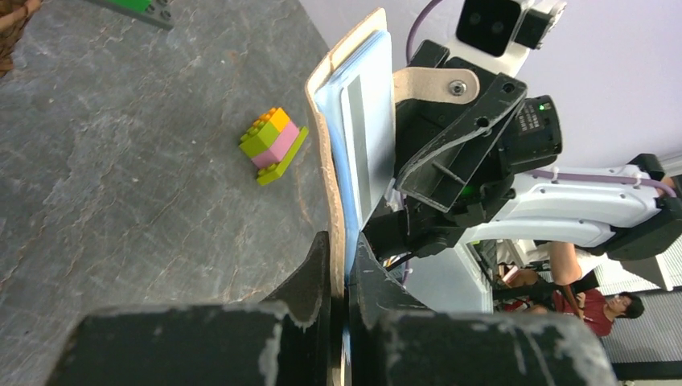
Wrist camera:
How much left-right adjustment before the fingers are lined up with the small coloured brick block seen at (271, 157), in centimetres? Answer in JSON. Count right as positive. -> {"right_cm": -7.8}
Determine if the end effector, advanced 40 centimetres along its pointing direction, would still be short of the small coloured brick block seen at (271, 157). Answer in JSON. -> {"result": false}
